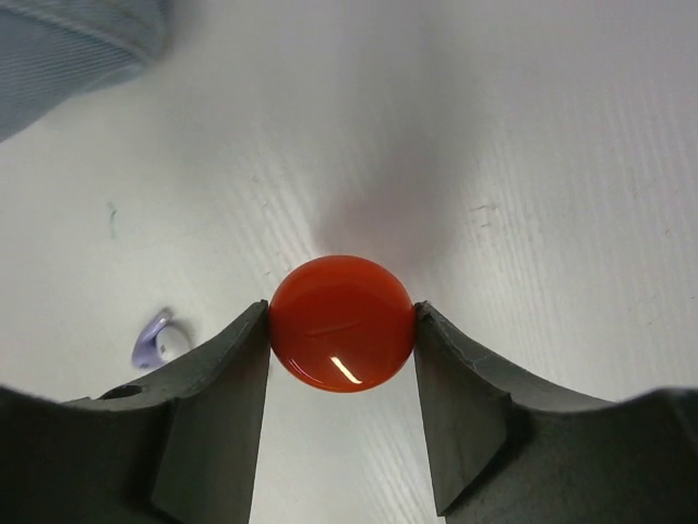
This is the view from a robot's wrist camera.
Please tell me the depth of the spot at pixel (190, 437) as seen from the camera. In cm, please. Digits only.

6.9

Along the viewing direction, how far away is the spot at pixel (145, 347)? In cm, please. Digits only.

20.8

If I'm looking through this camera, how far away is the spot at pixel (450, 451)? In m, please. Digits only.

0.099

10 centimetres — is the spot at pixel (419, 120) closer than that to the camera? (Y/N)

N

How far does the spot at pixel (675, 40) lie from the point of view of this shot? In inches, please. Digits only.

5.4

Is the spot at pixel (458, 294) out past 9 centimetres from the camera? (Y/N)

Y

